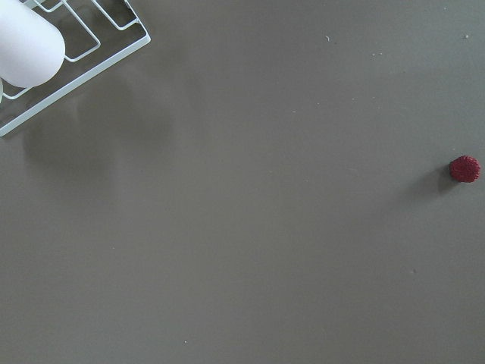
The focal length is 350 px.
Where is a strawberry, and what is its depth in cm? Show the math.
Position in the image: (464, 169)
Edge pixels: (463, 155), (463, 182)
Size in pixels = 182 − 155 = 27 px
Real size ≈ 3.1 cm
Depth = focal length × real size / size in pixels = 350 × 3.1 / 27 = 40.2 cm
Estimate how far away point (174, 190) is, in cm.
42.7
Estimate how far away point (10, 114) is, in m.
0.441
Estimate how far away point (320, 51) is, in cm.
44.4
